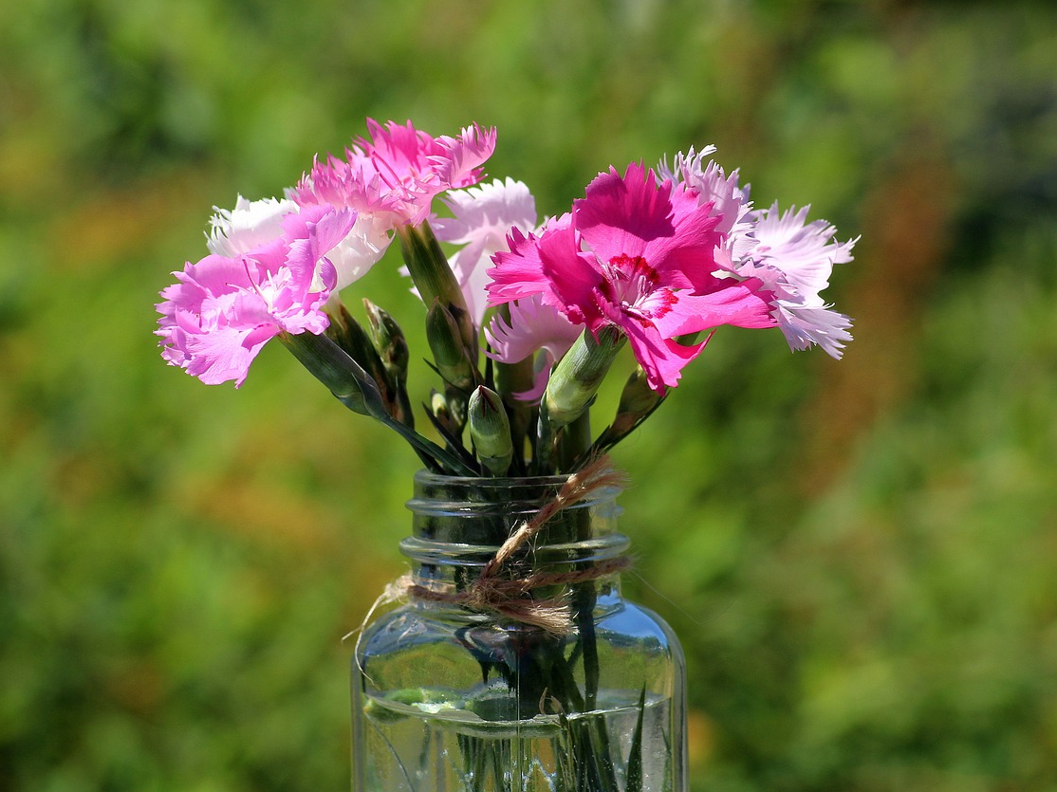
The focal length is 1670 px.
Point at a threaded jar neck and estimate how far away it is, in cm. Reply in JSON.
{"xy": [495, 517], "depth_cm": 31.0}
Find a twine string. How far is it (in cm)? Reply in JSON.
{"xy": [522, 588], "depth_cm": 30.3}
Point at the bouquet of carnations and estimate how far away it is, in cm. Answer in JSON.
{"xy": [502, 291], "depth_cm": 28.0}
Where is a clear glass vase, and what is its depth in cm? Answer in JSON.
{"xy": [517, 694], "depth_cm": 30.6}
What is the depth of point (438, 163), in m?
0.298
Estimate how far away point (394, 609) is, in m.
0.338
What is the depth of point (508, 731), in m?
0.308
